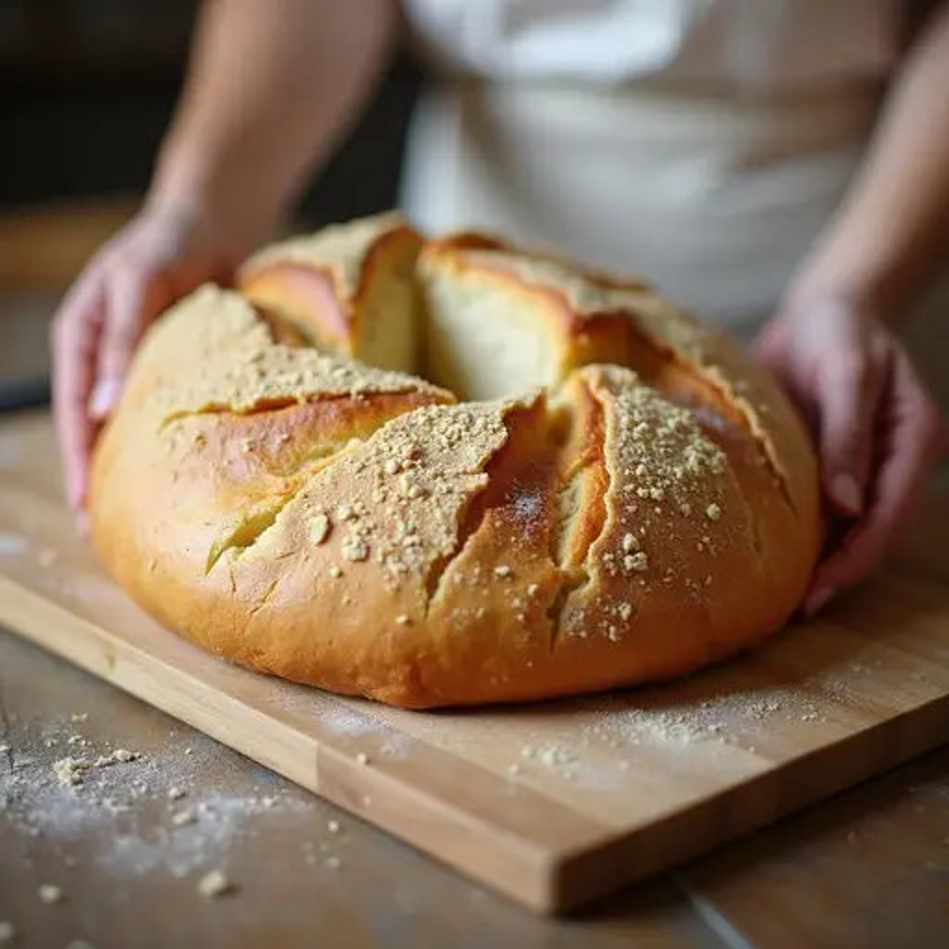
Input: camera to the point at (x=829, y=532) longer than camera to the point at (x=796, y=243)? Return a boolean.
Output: False
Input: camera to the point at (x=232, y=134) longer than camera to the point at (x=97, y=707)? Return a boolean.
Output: True
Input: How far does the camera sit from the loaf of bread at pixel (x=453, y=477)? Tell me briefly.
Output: It's about 956 mm away.
